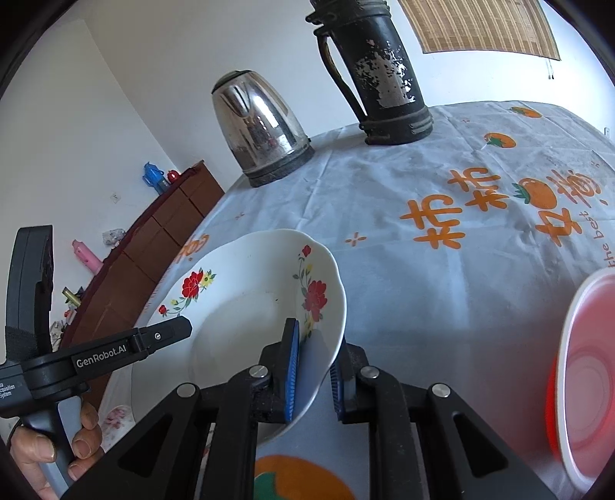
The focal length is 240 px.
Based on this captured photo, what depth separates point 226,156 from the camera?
198.2 cm

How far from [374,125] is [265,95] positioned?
21.6cm

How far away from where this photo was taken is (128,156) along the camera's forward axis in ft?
5.557

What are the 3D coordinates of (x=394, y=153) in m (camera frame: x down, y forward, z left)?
(-0.170, 0.316, -0.129)

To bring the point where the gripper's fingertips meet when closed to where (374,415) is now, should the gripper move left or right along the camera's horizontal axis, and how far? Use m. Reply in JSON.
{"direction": "right", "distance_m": 0.019}

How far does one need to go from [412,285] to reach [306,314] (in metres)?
0.085

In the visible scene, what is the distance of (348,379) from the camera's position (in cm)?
7.7

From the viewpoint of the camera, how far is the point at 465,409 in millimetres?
53

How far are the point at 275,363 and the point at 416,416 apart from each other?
0.189 ft

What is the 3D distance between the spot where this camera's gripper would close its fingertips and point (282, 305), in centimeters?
4.0

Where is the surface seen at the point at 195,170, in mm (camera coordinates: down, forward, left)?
(-919, 1989, 1124)

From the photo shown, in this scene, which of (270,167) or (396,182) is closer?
(396,182)

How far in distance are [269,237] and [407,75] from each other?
33.5cm

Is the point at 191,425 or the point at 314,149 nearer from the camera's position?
the point at 191,425

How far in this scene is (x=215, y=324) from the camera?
181 mm

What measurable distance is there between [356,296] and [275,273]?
0.065 meters

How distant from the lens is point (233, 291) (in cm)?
19.1

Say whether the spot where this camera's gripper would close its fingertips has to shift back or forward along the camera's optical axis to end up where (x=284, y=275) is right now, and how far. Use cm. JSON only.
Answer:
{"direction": "forward", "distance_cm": 4.1}

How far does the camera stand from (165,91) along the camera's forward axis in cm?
145.7

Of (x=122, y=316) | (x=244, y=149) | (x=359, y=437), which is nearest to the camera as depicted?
(x=359, y=437)

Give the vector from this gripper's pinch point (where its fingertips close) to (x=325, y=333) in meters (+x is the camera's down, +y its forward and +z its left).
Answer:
(-0.005, -0.025, -0.006)

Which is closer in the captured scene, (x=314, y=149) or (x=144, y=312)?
(x=144, y=312)

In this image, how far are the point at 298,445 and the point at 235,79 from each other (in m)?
0.520

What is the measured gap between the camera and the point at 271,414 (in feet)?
0.213

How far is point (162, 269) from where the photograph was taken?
1692 mm

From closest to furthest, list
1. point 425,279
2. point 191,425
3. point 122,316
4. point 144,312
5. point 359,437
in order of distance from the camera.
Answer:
point 191,425 < point 359,437 < point 425,279 < point 144,312 < point 122,316

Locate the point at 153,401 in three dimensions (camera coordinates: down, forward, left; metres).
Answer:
(0.100, 0.123, 0.115)
